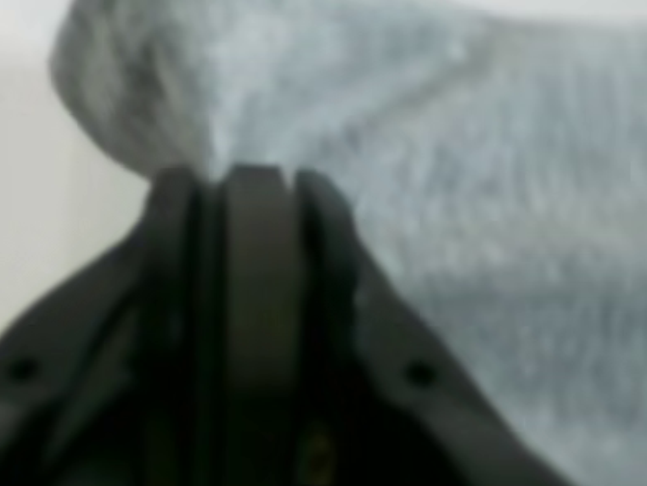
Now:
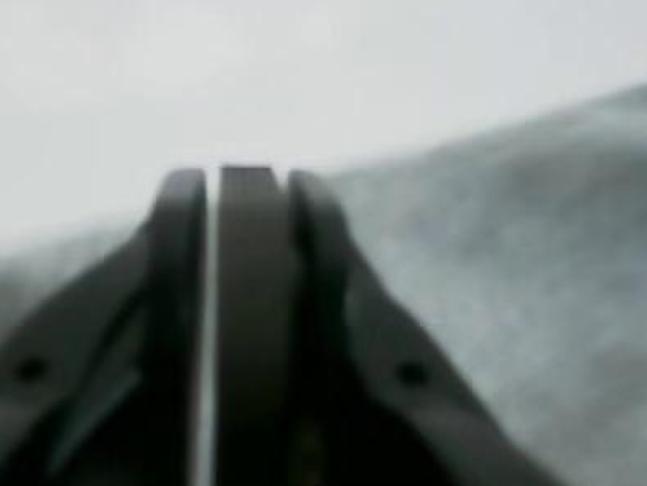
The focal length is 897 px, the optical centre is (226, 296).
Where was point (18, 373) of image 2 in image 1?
on the gripper
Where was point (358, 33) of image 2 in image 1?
out of view
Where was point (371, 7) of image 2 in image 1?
out of view
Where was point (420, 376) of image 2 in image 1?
on the gripper
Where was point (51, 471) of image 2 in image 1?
on the gripper
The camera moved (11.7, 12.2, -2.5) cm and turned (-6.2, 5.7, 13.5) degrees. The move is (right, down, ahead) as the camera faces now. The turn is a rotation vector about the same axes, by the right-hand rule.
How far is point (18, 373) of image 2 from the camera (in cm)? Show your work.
Match in image 1: it moves with the camera, so can't triangulate
Estimated depth ≈ 8.6 cm
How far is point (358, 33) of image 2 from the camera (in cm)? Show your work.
Match in image 1: out of view, so can't triangulate
Estimated depth ≈ 17.7 cm
